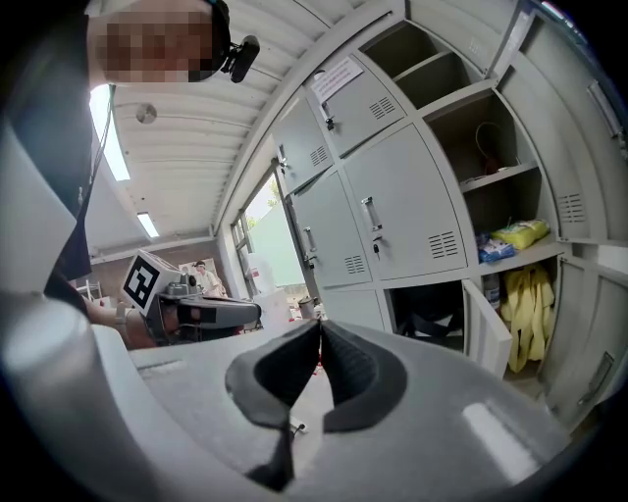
So how far away from us is the locker near (428,314) in this picture? No need to be exact. Say it as you would aloud.

forty-five centimetres

Work out how far point (265,294) is from the camera's viewpoint. No need to be exact. Say it as you would aloud.

one hundred fifty-eight centimetres

How far off is point (436,229) from whoever took this picture? No need to be exact. Say it as you would aloud.

thirty-three centimetres

Measure the locker near (428,314) to point (232,316), straight line. No need to be exact. Say it as you would aloud.

sixty-two centimetres

Distance from point (256,157) to point (265,294)? No need to be exact. Say it as you would aloud.

one hundred eighty-eight centimetres

